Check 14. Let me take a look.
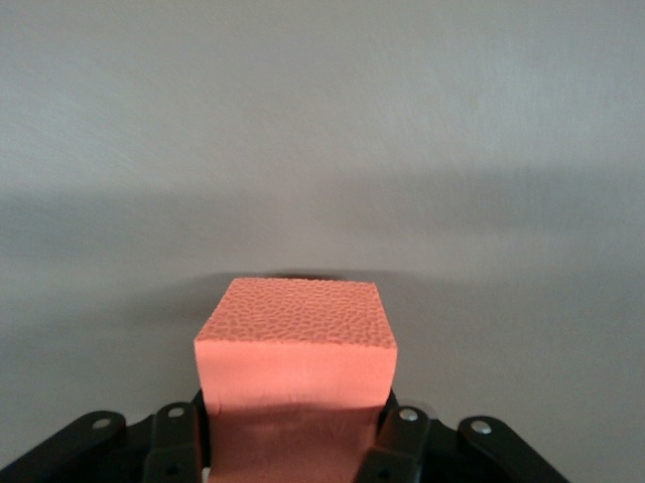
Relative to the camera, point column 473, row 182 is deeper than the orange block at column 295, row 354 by 6.7 centimeters.
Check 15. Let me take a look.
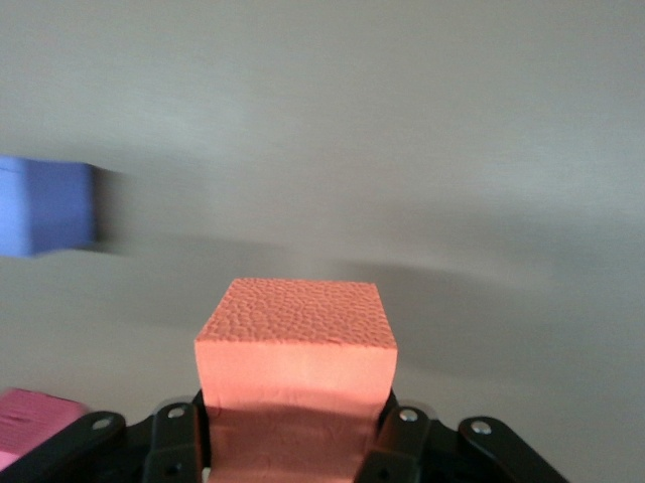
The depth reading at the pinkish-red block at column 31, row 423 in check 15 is 28.2 centimeters.
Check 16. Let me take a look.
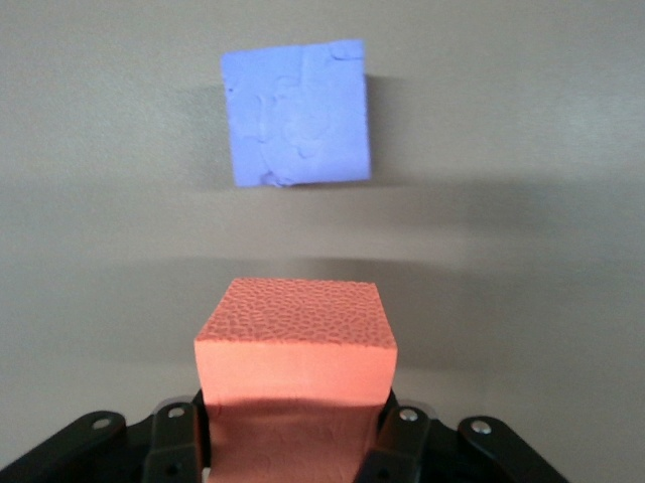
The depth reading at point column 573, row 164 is 22.2 centimeters.
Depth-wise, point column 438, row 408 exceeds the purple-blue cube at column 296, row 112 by 9.0 centimeters.
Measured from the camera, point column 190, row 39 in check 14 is 16.6 centimeters away.
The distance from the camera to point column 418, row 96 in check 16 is 21.9 centimeters.
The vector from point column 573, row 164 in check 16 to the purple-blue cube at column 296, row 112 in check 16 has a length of 16.4 centimeters.
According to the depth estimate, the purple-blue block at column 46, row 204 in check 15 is 24.5 centimeters from the camera.
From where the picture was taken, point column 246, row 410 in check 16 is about 12.3 centimeters away.
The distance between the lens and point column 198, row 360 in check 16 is 11.8 centimeters.
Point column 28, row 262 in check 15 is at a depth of 29.3 centimeters.
